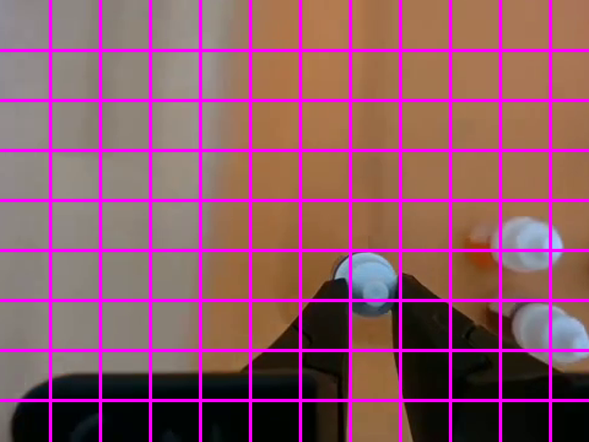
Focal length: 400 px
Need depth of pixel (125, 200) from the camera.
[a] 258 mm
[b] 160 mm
[b] 160 mm
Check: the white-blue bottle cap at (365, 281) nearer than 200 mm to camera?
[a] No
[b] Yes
[b] Yes
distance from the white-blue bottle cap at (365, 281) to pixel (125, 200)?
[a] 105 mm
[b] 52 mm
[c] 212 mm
[a] 105 mm
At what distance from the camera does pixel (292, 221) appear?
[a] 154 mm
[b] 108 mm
[a] 154 mm
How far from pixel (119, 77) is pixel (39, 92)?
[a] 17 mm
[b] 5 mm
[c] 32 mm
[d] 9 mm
[c] 32 mm
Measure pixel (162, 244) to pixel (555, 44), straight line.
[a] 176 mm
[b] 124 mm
[a] 176 mm
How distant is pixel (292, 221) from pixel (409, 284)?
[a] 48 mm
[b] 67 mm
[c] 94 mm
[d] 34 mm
[b] 67 mm
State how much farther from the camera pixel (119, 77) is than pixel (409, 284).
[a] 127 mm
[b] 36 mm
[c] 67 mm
[c] 67 mm
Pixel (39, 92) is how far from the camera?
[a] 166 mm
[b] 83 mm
[a] 166 mm
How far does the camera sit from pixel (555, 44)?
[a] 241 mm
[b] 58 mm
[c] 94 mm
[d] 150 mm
[d] 150 mm
